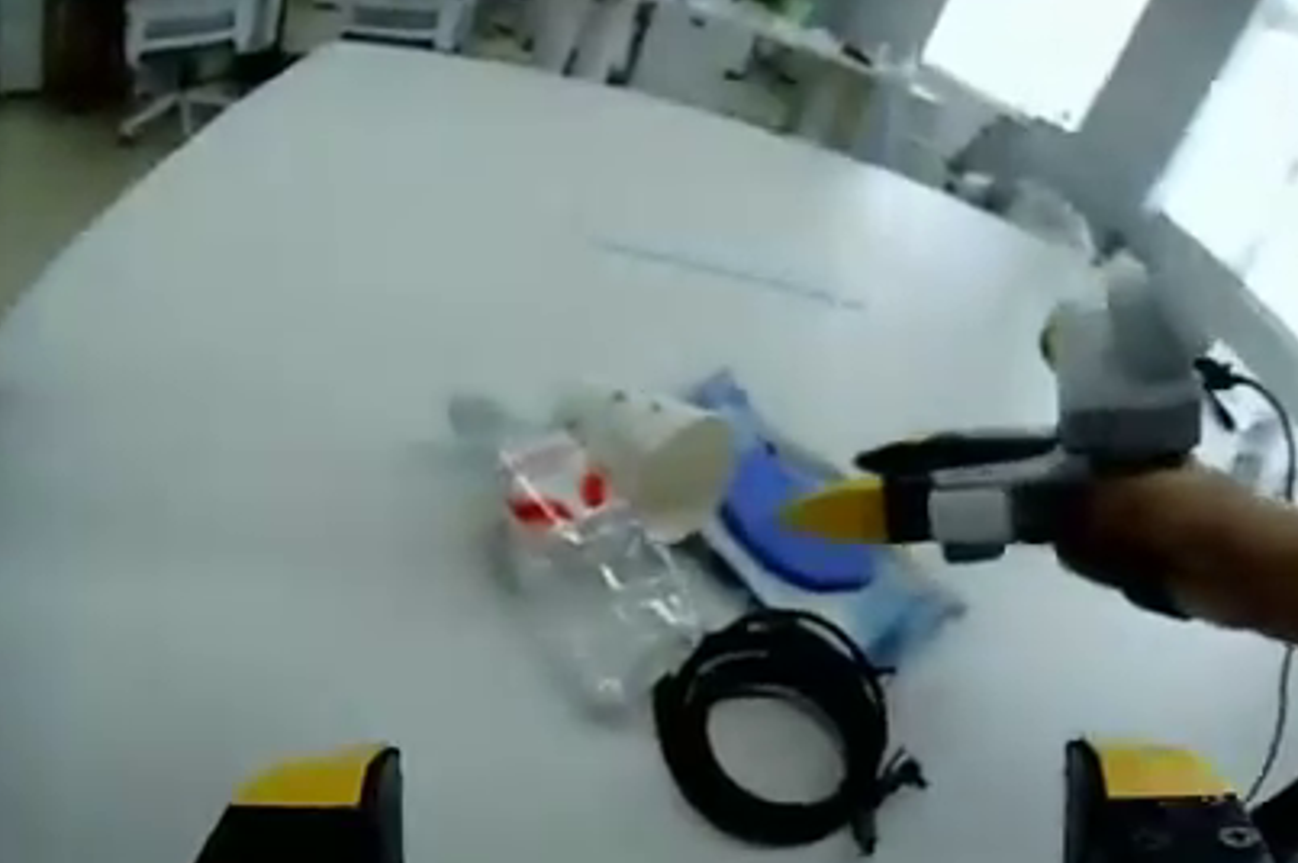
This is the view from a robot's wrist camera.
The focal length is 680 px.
The camera is separated from the paper cup by 12 inches.
Lengthwise, the paper cup comes in at around 3 inches.
The paper cup is roughly 2 inches across.
